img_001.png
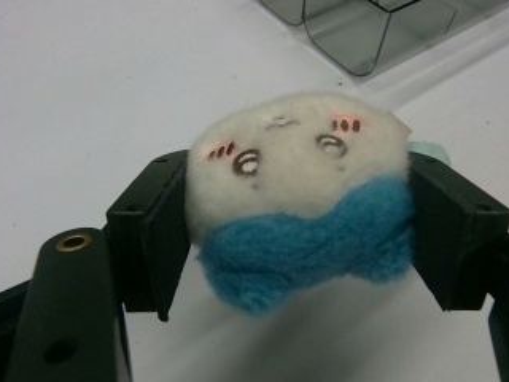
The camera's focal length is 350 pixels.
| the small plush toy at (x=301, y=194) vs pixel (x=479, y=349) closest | The small plush toy at (x=301, y=194) |
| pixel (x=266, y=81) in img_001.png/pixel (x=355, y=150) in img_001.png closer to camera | Pixel (x=355, y=150) in img_001.png |
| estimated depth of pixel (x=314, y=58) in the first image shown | 0.214 m |
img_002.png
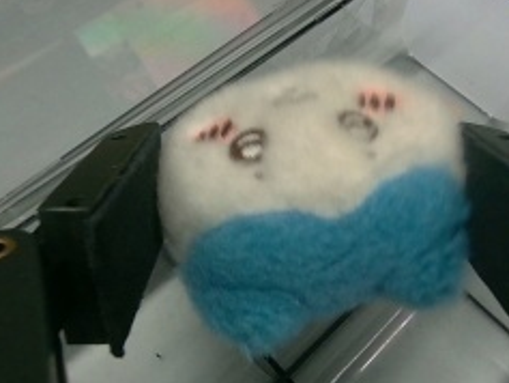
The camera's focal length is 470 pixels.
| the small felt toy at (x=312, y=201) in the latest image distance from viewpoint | 0.080 m |
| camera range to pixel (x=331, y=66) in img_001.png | 0.208 m |
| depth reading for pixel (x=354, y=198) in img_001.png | 0.073 m |
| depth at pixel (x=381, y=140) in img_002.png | 0.083 m |
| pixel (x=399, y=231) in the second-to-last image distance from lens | 0.082 m |
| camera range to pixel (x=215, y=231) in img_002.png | 0.085 m |
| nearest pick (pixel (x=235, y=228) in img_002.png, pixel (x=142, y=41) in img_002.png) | Pixel (x=235, y=228) in img_002.png |
